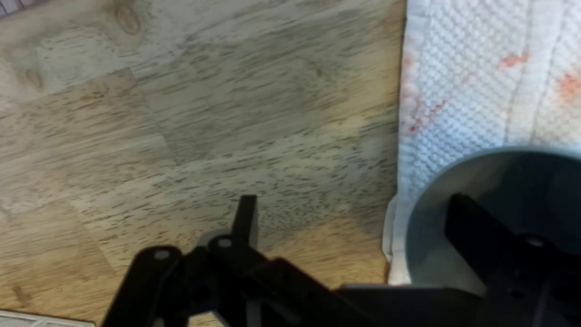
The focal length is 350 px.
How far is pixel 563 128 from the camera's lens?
7.75 inches

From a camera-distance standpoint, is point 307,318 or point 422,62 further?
point 422,62

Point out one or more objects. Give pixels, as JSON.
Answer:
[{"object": "cup", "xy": [433, 242]}]

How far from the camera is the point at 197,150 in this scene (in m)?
0.216

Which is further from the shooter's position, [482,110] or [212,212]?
[212,212]

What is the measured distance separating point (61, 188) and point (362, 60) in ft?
0.684

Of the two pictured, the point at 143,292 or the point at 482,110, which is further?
the point at 482,110

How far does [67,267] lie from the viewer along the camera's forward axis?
261 mm

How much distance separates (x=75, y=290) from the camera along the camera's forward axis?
270 millimetres

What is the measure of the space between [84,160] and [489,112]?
244 mm

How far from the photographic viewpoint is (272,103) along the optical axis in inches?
7.94

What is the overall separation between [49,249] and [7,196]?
0.154 feet

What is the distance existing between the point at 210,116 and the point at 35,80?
0.102 meters

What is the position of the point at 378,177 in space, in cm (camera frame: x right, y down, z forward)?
(5.5, 0.9, 21.9)

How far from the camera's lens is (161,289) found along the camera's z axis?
0.305ft

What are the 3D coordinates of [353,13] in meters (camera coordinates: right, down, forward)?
(0.032, -0.077, 0.180)

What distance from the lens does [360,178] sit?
0.722 feet

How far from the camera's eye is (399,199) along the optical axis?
0.220 m
